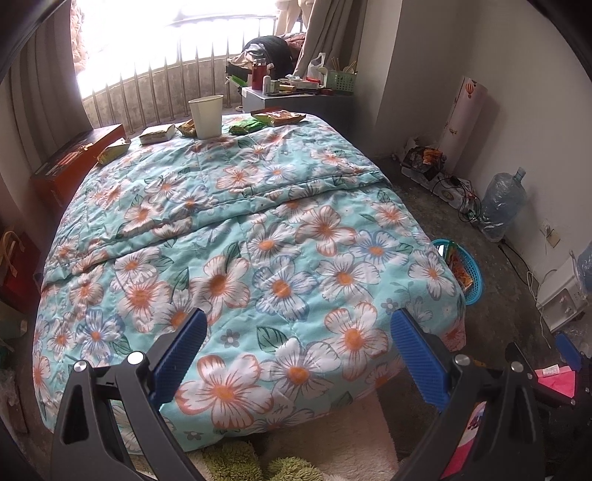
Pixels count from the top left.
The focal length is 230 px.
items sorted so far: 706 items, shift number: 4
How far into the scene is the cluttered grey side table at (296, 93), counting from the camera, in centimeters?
approx. 97.0 centimetres
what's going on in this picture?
it shows a bedroom with a large bed under a flowery cover, some snack packets and a cup on it, and clutter around the room, with two gripper fingers in front.
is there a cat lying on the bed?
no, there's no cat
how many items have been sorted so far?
706 items have been sorted so far.
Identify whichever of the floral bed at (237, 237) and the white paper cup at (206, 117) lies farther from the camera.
the white paper cup
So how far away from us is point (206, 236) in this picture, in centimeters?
approx. 24.8 centimetres
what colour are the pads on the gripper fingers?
the pads are blue.
